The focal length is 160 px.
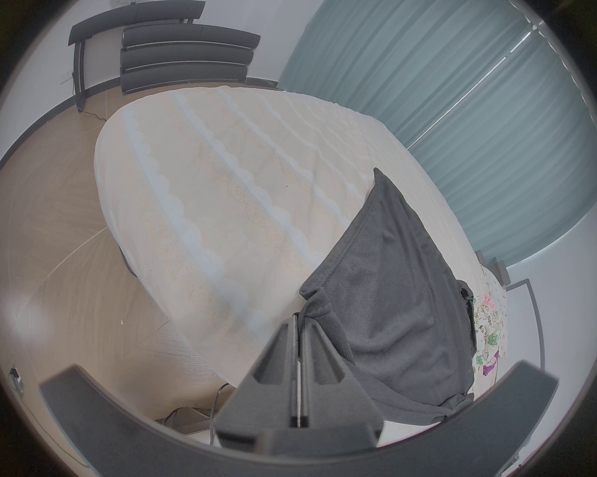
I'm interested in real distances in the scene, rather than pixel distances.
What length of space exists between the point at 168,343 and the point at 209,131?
523 millimetres

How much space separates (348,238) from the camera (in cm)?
18.1

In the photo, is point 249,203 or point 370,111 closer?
point 249,203

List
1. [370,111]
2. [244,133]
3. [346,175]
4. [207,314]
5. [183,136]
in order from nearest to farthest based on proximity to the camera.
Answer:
[207,314], [183,136], [244,133], [346,175], [370,111]

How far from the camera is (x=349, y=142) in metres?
0.347

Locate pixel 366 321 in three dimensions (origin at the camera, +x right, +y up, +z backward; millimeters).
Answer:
(68, -81, -140)

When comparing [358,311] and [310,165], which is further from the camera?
[310,165]

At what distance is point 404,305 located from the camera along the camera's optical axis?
17.6 cm

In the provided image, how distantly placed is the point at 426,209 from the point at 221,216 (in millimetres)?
588

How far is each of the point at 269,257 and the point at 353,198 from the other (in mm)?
164

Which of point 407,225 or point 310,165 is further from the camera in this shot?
point 407,225

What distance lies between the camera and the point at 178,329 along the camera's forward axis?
99 mm

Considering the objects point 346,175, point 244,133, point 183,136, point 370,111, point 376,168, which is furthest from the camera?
point 370,111

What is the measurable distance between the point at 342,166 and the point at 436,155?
5.012 ft

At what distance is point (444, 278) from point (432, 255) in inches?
2.66

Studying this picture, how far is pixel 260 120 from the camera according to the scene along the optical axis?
0.217 m

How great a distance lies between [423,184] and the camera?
1.977 ft

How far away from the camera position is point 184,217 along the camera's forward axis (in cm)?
11.1

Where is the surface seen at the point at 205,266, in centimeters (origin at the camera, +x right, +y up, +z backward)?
(-6.7, -2.1, -10.7)

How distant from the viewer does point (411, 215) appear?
0.960 feet

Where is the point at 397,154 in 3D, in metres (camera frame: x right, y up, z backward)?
(0.450, 0.378, -0.605)

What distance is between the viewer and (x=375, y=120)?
0.867m

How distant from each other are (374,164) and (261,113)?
0.946 feet
